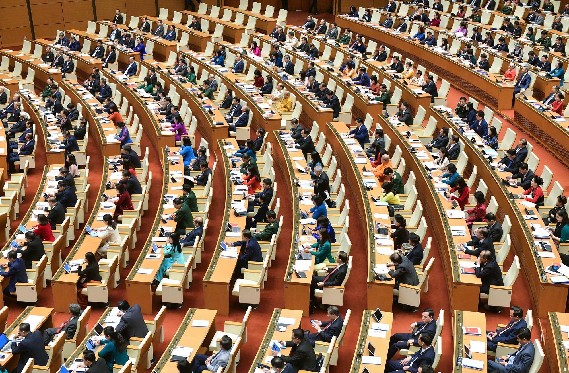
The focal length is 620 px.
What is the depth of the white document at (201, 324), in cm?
855.5
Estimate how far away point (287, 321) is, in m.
8.566
